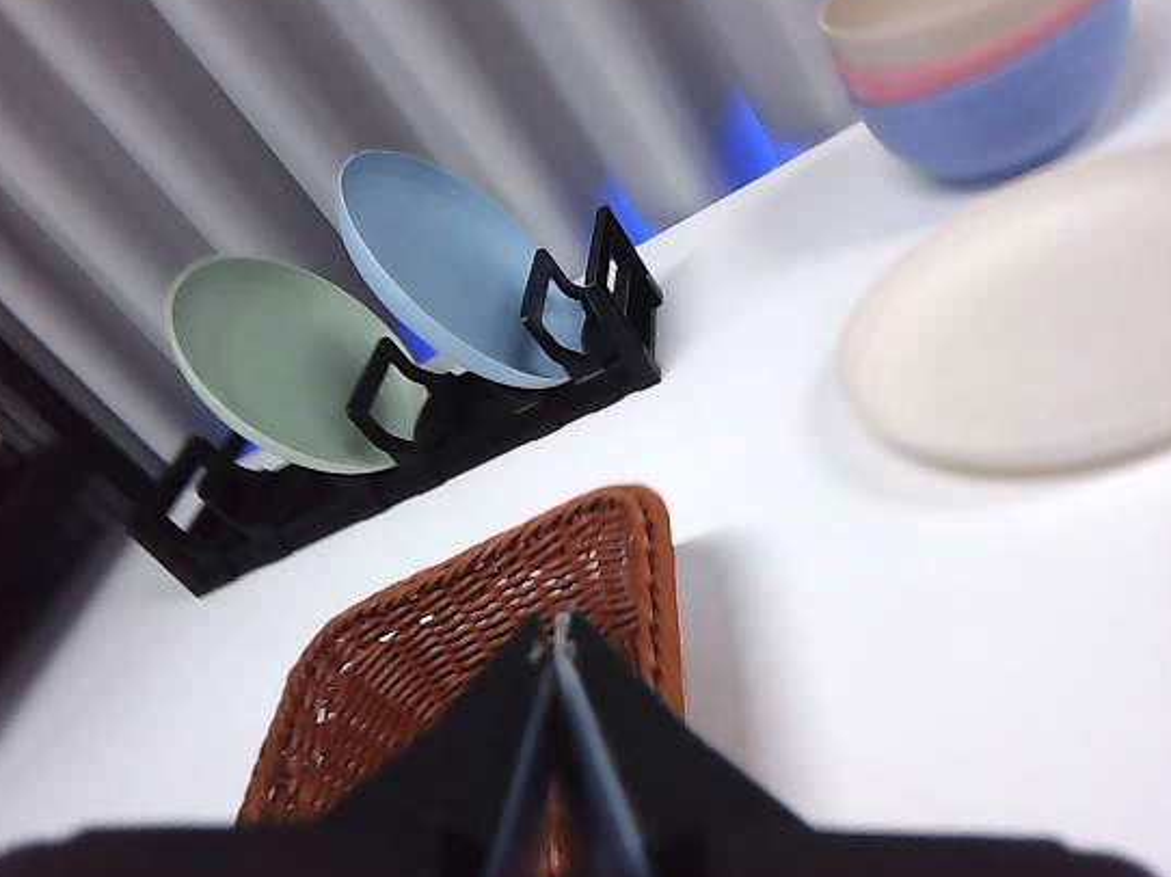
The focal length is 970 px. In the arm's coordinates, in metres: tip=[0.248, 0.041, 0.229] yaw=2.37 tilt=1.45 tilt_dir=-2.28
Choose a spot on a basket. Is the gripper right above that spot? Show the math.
Basket: at (381, 670)
Spot straight below the gripper: below the image
Error right in the image ~ -0.171 m
Error up in the image ~ 0.240 m
Image right, in the arm's axes = (cos(yaw), sin(yaw)) = (cos(2.37), sin(2.37)) = (-0.717, 0.697)
Image up, in the arm's axes = (-sin(yaw), cos(yaw)) = (-0.697, -0.717)
Move = error right * image right + error up * image up = -0.171 * (-0.717, 0.697) + 0.240 * (-0.697, -0.717) = (-0.045, -0.291) m
Target = tip + move = (0.248, 0.041) + (-0.045, -0.291) = (0.203, -0.250) m
Distance to move = sqrt((-0.045)**2 + (-0.291)**2) = 0.294 m
Lined up (within 0.02 m)? 0.294 >= 0.02, so no
